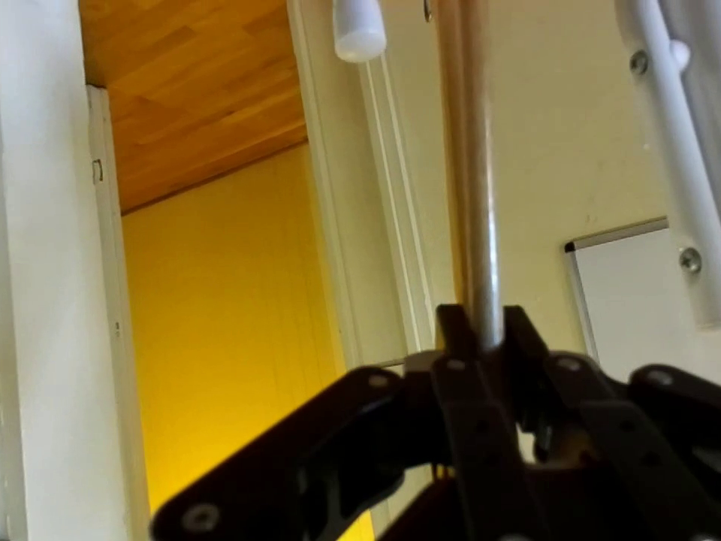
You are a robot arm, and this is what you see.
what depth is the spot at column 225, row 243 at
=> About 8 ft
Estimate the distance that separates the spot at column 34, row 93 and the spot at column 225, row 243.
=> About 7 ft
Between the spot at column 34, row 93 and the spot at column 375, row 258, how much farther out is the latter?
=> About 3 ft
Estimate the true distance between the spot at column 375, row 258 and the spot at column 325, row 30.
=> About 2 ft
